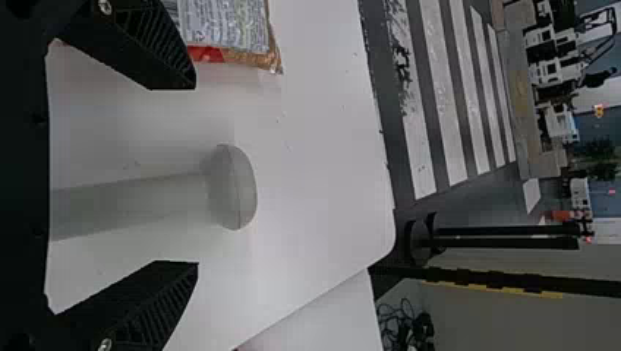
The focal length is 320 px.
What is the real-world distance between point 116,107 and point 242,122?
0.375 feet

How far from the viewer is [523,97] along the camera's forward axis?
235.53 inches

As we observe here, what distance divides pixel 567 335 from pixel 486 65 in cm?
393.0

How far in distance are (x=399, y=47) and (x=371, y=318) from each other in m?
2.301

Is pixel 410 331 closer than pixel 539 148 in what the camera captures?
Yes

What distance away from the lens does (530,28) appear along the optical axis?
23.474 feet

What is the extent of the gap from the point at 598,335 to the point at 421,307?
2.947 feet

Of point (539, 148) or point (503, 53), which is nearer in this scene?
point (503, 53)

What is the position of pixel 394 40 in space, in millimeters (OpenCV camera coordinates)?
(590, -1001, 2362)

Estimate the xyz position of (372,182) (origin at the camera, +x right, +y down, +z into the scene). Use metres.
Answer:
(0.088, 0.012, 0.492)

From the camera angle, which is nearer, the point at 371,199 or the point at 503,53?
the point at 371,199

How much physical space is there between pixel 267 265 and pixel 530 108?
7.454m

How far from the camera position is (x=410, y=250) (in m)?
2.100

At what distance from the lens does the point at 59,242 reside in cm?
20.4

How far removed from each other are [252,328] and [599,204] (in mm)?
14030

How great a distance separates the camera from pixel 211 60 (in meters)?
0.282

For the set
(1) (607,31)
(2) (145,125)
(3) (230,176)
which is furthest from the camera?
(1) (607,31)

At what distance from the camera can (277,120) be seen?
36.0cm

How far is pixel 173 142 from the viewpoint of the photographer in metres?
0.268

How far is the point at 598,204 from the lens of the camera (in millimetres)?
10557

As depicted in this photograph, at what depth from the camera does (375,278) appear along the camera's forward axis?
1807 mm

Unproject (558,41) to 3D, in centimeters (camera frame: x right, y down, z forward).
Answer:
(582.8, -318.4, 755.6)

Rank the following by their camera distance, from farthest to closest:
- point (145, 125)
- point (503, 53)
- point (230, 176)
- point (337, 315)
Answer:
point (503, 53)
point (337, 315)
point (145, 125)
point (230, 176)
